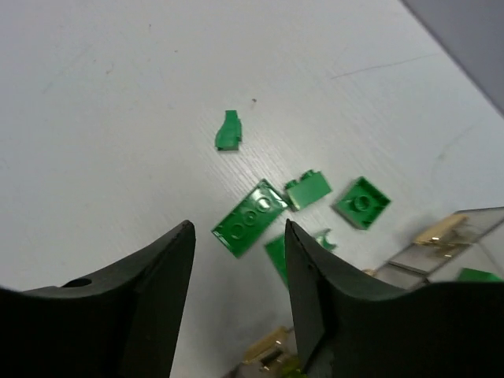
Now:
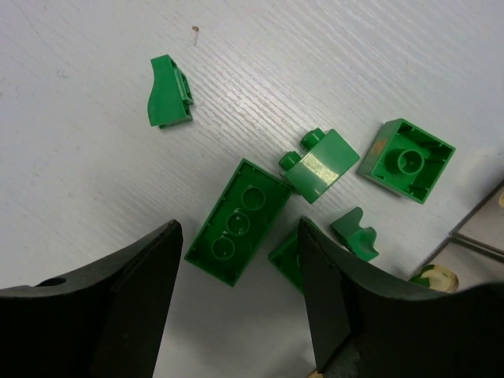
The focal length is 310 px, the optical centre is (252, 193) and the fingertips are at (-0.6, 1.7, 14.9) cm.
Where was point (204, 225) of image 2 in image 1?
[229, 212]
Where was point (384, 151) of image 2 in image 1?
[348, 193]
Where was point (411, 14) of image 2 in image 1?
[381, 122]
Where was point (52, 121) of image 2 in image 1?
[154, 131]
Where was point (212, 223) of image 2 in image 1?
[234, 213]
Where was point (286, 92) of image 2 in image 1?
[298, 148]
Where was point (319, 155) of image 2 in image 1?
[307, 184]
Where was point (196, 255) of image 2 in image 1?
[220, 231]
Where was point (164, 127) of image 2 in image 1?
[221, 150]
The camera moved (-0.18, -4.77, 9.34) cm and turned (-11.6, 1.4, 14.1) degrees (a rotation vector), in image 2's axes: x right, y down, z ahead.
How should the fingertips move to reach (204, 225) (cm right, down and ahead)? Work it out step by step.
Same point in image 1: (229, 212)
Lens distortion: small
Corrected for the turn = (229, 212) rotated by (11.6, -1.4, -14.1) degrees = (219, 156)
Disparity in y = 156 - 225 = -69 px
Pixels from centre = 156 - 193 = -37 px
Depth = (focal length * move down - pixels from centre * move ahead) / disparity = (310 * (-4.77) - (-37) * 9.34) / (-69) = (-1478.7 - (-345.58)) / (-69) = -1133.12 / (-69) = 16.4 cm
Right of the camera = (x - centre x) * depth / focal length = (204 - 252) * 16.4 / 310 = -2.5 cm
Down from the camera = (y - centre y) * depth / focal length = (225 - 193) * 16.4 / 310 = 1.7 cm
Offset = (right, down, depth) - fingertips = (-2.5, 1.7, 16.4) - (-0.6, 1.7, 14.9) = (-1.9, 0.0, 1.5) cm
Would the fingertips close on that exact spot? maybe
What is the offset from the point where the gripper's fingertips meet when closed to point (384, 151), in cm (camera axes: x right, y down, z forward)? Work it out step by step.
Same point in image 1: (348, 193)
Lens distortion: small
Corrected for the turn = (348, 193) rotated by (11.6, -1.4, -14.1) degrees = (332, 107)
Disparity in x = 332 - 384 = -52 px
Pixels from centre = 332 - 252 = 80 px
Depth = (focal length * move right - pixels from centre * move ahead) / disparity = (310 * (-0.18) - 80 * 9.34) / (-52) = (-55.8 - 747.2) / (-52) = -803 / (-52) = 15.4 cm
Right of the camera = (x - centre x) * depth / focal length = (384 - 252) * 15.4 / 310 = 6.6 cm
Down from the camera = (y - centre y) * depth / focal length = (151 - 193) * 15.4 / 310 = -2.1 cm
Offset = (right, down, depth) - fingertips = (6.6, -2.1, 15.4) - (-0.6, 1.7, 14.9) = (7.2, -3.8, 0.5) cm
Would the fingertips close on that exact spot? no
